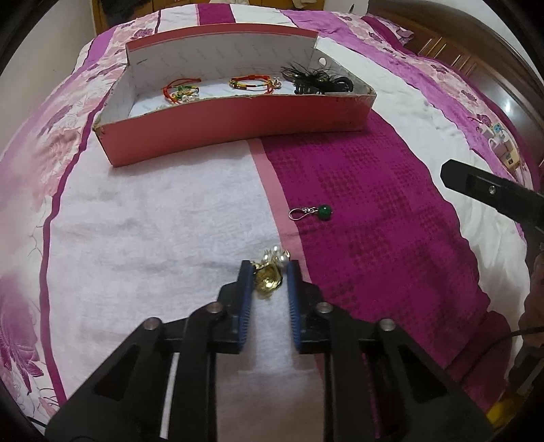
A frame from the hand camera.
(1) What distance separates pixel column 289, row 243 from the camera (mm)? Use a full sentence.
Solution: Relative to the camera, pixel column 289, row 243 sits at a depth of 125 mm.
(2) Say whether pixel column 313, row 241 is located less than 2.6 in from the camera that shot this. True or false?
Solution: false
